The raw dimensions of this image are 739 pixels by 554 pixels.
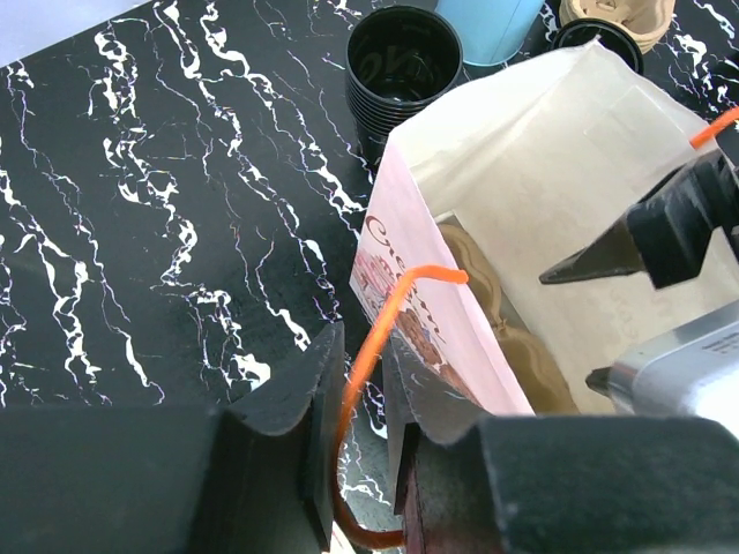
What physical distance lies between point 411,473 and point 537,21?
1.892 ft

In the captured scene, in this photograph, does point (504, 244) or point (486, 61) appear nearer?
point (504, 244)

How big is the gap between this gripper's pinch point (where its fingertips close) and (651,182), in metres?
0.174

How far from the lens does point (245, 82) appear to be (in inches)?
18.83

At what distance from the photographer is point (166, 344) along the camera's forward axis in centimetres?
42.1

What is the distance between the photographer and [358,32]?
34.5 cm

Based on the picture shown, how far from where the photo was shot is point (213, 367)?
41.9cm

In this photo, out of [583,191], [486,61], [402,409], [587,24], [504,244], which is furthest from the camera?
[486,61]

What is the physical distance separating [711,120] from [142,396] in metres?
0.664

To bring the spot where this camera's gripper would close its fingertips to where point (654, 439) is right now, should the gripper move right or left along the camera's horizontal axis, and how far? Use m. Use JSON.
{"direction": "right", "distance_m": 0.023}

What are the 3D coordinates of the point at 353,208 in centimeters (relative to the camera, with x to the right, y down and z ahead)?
(-1.7, -7.4, 45.7)

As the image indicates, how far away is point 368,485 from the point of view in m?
0.406

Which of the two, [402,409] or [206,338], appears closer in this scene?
[402,409]

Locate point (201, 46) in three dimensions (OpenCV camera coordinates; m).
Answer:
(-0.184, -0.255, 0.484)

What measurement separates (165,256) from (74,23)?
0.274 m

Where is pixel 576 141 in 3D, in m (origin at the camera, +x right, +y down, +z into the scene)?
(0.112, -0.076, 0.244)

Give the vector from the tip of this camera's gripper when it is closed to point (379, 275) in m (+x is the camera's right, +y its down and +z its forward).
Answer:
(0.007, -0.023, 0.129)

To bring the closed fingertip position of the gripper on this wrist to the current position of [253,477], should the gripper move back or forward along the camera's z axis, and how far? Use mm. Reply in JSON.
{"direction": "back", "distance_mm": 101}

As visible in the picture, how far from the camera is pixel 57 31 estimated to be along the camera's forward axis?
0.467m

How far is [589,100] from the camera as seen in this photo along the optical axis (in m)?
0.222

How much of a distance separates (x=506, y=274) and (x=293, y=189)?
224 mm

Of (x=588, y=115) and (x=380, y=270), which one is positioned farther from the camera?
(x=380, y=270)

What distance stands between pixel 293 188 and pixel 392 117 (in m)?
0.151

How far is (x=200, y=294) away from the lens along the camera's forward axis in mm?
432

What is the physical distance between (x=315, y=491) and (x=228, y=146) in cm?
44.4

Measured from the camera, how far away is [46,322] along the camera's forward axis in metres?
0.419

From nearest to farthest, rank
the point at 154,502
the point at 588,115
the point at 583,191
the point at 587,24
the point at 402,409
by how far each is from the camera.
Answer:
the point at 154,502, the point at 402,409, the point at 588,115, the point at 583,191, the point at 587,24
